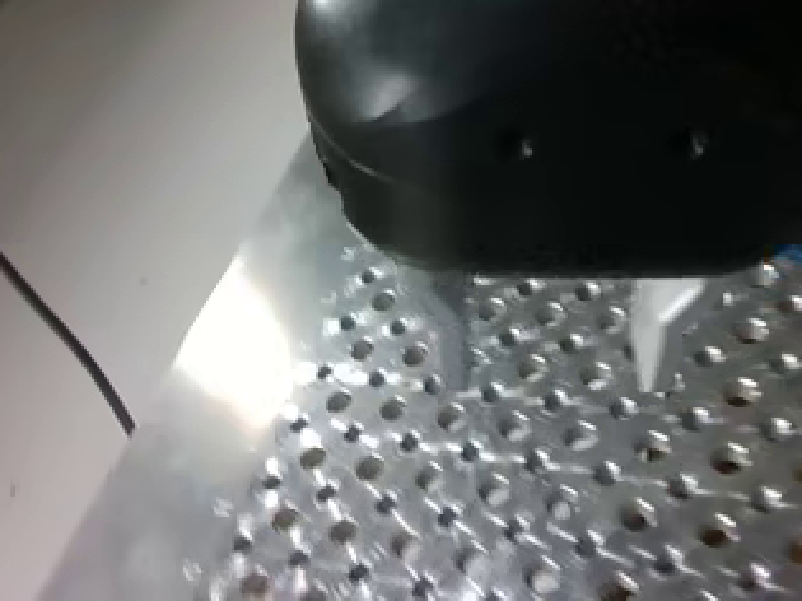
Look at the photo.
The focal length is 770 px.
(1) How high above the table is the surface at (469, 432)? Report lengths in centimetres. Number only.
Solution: 0.0
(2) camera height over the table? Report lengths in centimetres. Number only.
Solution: 20.0
